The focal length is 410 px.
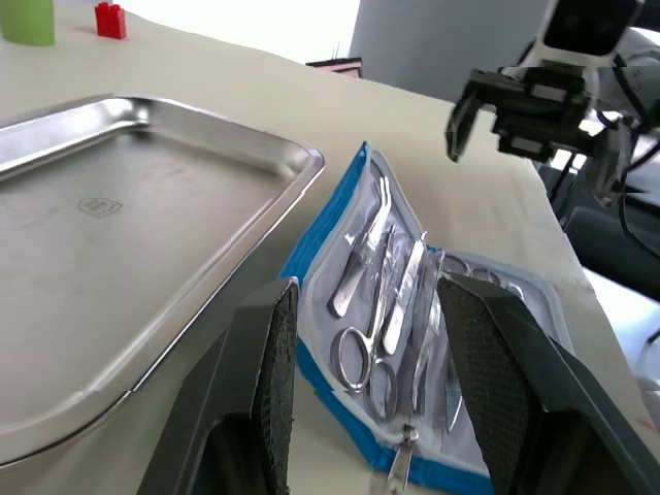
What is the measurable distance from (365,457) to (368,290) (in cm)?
7.2

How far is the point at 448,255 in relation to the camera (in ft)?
0.93

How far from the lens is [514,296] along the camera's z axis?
0.08 meters

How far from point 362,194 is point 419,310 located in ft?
0.22

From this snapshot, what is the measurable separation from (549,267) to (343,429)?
22.6 centimetres

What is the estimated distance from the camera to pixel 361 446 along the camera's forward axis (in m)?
0.15

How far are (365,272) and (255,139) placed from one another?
7.80 inches

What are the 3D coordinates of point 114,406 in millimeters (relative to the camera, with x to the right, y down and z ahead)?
(-70, 52, 130)

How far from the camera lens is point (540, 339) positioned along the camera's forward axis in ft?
0.22

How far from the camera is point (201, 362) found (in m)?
0.07

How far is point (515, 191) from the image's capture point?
428 millimetres

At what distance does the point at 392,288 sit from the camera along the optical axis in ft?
0.69

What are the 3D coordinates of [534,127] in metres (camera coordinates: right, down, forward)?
(0.132, -0.078, 0.262)

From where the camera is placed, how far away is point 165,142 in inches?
14.30

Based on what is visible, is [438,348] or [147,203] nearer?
[438,348]

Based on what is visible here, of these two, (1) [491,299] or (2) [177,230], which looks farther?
(2) [177,230]

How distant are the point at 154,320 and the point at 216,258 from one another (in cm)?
5.6

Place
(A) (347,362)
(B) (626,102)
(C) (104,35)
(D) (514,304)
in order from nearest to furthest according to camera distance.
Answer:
(D) (514,304), (A) (347,362), (B) (626,102), (C) (104,35)

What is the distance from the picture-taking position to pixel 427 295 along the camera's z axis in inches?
8.96

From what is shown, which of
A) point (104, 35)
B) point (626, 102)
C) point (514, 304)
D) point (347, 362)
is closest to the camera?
point (514, 304)

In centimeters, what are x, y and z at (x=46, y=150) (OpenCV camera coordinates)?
(-21.4, -7.3, 30.1)

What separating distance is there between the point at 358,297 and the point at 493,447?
0.12m

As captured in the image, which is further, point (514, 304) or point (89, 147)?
point (89, 147)
